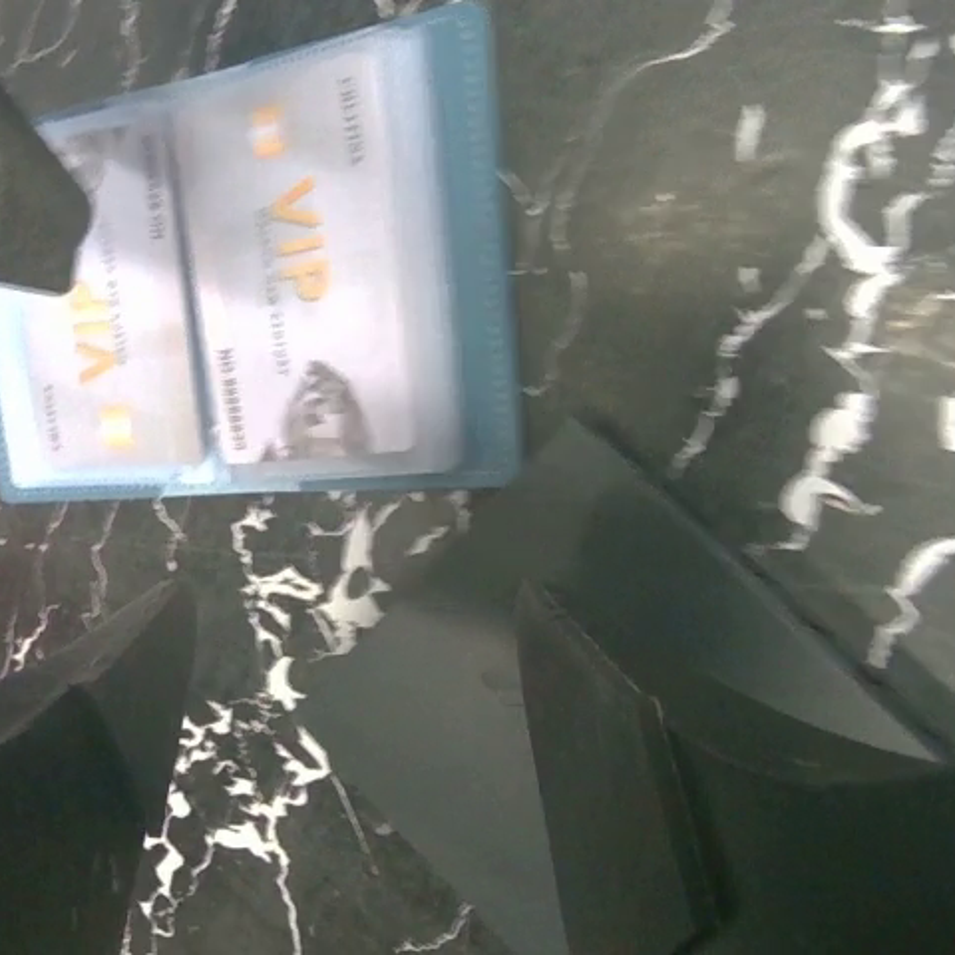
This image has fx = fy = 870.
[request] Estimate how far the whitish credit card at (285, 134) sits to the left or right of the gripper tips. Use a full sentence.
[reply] To be in line with the whitish credit card at (285, 134), the fingertips should slide 9 mm left.
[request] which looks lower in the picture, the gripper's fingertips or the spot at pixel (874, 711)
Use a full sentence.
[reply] The spot at pixel (874, 711) is lower in the picture.
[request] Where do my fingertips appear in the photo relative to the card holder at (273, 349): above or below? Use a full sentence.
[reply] The fingertips appear below the card holder at (273, 349) in the photo.
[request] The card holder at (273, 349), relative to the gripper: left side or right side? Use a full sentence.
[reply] Compared with the jaws, the card holder is off to the left.
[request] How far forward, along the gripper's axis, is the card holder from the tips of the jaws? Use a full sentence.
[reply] Moving straight along its axis, the tool tip reaches the level of the card holder after 74 mm.
